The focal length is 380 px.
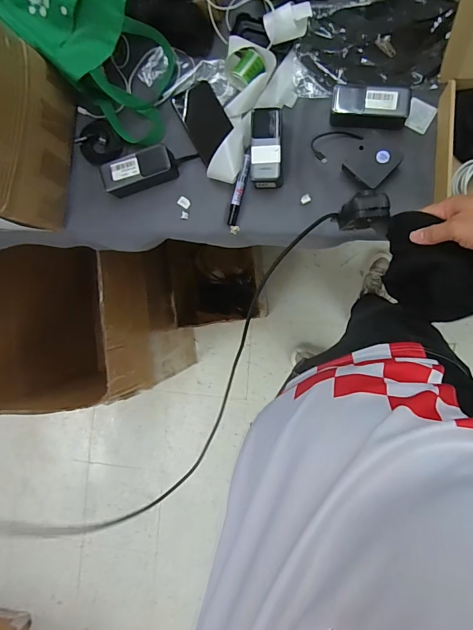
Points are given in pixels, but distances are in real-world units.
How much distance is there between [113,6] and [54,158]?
0.892 feet

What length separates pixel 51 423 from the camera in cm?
157.8

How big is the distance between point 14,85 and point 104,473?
1372 mm

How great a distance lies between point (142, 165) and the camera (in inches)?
26.19

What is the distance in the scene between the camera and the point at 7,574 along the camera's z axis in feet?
5.192

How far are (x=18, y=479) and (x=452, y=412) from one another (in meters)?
1.742

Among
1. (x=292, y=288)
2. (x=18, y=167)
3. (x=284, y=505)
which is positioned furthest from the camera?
(x=292, y=288)

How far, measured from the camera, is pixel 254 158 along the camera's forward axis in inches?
24.67

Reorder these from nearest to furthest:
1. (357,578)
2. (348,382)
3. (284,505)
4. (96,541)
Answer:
(357,578)
(284,505)
(348,382)
(96,541)

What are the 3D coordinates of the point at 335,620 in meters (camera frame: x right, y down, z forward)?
(0.049, 0.147, 0.198)

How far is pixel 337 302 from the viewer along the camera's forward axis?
54.36 inches

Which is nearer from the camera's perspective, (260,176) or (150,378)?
(260,176)

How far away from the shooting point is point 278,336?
4.564 feet

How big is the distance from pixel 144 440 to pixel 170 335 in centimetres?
58.9

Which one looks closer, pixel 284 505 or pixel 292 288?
pixel 284 505

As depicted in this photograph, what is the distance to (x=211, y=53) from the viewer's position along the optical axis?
682 millimetres

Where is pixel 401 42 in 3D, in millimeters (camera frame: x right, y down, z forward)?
(294, -487, 611)

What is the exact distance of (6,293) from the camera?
107.2 cm

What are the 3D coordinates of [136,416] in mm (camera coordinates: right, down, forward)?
(-386, 389, 1579)

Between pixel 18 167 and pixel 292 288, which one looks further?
pixel 292 288

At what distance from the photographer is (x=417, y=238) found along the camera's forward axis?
0.440m

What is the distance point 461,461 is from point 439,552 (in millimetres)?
97

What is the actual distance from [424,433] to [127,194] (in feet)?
2.086
